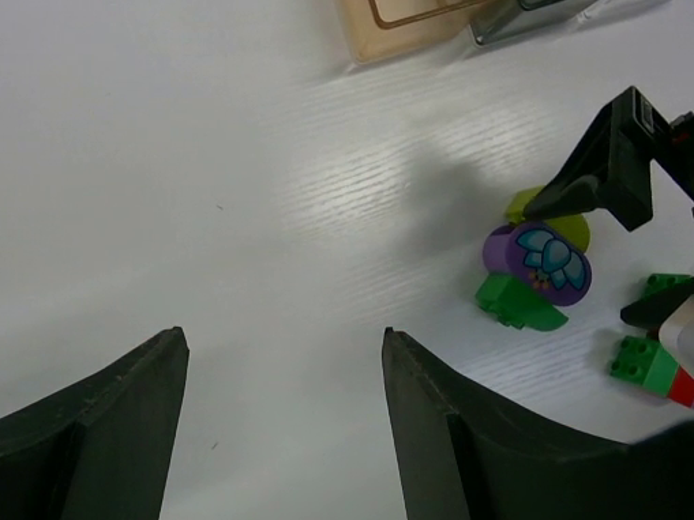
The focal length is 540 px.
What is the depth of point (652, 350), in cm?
34.4
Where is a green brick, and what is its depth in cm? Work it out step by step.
Position in the image: (642, 364)
Edge pixels: (637, 385), (655, 341)
Span in pixels = sqrt((655 - 637)**2 + (385 - 341)**2) = 48 px
Actual span ~ 3.1 cm
Distance from the camera = focal length * actual span / span in pixels = 540 * 3.1 / 48 = 34.9 cm
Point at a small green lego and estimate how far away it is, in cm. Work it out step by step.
Position in the image: (506, 298)
Edge pixels: (484, 281), (550, 331)
Span in pixels = sqrt((550 - 484)**2 + (331 - 281)**2) = 83 px
Actual span ~ 5.1 cm
Distance from the camera = focal length * actual span / span in pixels = 540 * 5.1 / 83 = 33.2 cm
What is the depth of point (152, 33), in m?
0.328
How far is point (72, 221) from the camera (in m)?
0.326
